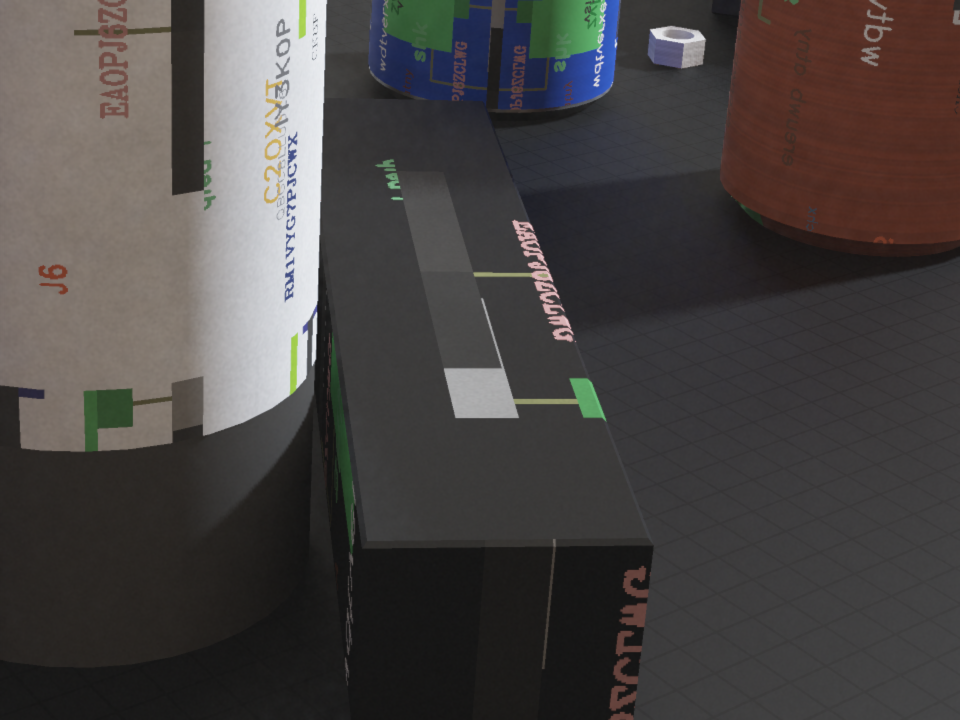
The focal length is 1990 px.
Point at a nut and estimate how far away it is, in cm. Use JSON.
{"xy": [676, 47], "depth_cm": 62.9}
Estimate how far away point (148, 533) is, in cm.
31.5
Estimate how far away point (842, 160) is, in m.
0.49
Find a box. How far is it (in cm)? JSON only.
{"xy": [463, 438], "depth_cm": 32.4}
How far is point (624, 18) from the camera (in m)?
0.68
